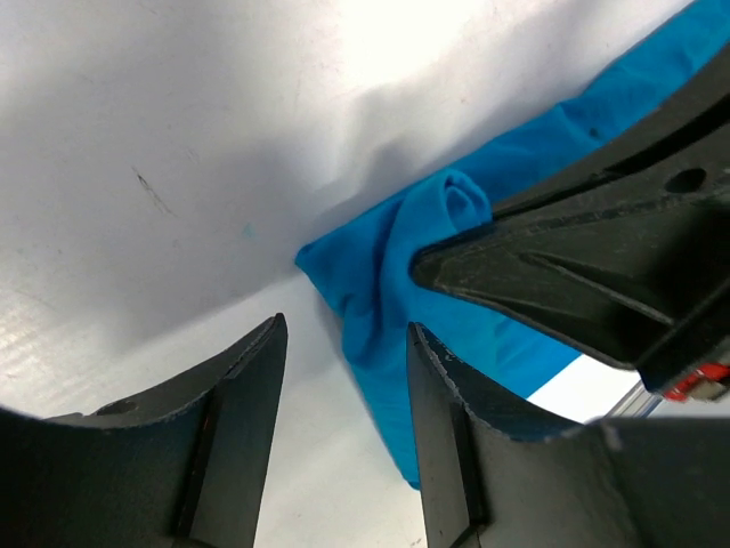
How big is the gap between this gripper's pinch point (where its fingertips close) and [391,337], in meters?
0.032

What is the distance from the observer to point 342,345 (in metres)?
0.187

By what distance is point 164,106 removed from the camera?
126 millimetres

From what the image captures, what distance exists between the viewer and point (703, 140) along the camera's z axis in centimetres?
11.0

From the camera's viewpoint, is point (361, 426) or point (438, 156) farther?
point (361, 426)

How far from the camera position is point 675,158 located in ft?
0.372

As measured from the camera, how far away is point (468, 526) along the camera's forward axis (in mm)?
68

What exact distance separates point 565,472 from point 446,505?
0.143ft

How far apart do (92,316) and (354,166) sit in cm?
10.1

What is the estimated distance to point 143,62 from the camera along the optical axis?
4.68 inches

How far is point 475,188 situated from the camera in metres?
0.138

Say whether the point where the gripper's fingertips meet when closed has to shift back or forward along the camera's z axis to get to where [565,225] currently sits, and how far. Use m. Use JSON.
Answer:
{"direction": "back", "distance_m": 0.022}

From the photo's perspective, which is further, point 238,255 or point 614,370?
point 614,370

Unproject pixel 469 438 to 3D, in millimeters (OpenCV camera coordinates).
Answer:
(16, 24, 65)

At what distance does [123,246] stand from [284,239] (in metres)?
0.053

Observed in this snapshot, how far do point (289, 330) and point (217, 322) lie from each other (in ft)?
0.100

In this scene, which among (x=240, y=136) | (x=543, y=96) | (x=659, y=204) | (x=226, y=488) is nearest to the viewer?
(x=226, y=488)

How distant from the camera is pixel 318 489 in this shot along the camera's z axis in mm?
232

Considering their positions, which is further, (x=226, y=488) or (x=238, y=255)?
(x=238, y=255)

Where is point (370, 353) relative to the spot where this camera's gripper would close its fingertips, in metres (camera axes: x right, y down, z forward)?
(0.009, 0.013, 0.033)

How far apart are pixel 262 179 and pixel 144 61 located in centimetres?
4.8

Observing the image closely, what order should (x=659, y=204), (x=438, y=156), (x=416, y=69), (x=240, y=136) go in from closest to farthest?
(x=659, y=204)
(x=240, y=136)
(x=416, y=69)
(x=438, y=156)

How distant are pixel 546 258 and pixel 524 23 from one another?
112mm

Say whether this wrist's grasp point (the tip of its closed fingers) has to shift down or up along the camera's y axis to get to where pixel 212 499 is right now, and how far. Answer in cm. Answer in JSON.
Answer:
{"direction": "down", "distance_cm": 2.3}

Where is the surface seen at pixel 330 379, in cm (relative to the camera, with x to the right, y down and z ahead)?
(-1.5, 4.7, 20.5)

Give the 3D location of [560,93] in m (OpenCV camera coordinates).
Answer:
(0.096, -0.089, 0.215)

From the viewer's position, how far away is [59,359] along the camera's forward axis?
136mm
